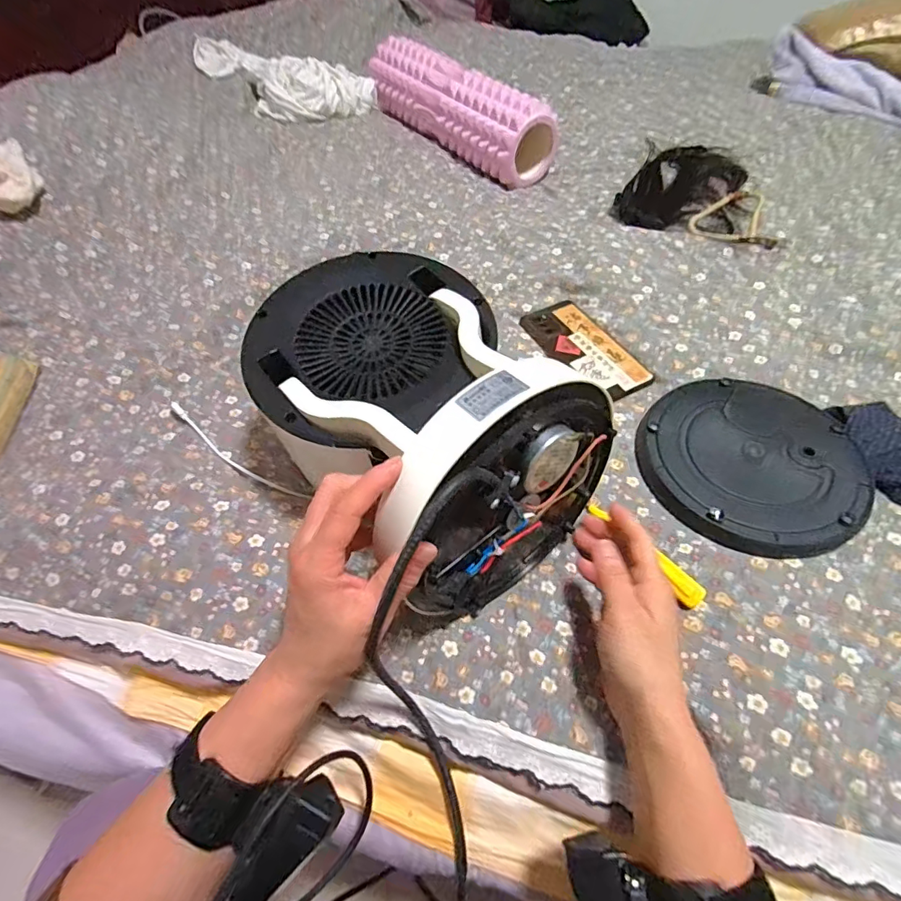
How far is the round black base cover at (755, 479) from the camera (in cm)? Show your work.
Opposite edges: (637, 468), (868, 470)
Actual span ≈ 21.4 cm
Apparent span = √((868 - 637)² + (470 - 468)²) = 231 px
Focal length ≈ 480 px
Distance from the camera = focal length × actual span / apparent span = 480 × 21.4 / 231 = 44.5 cm
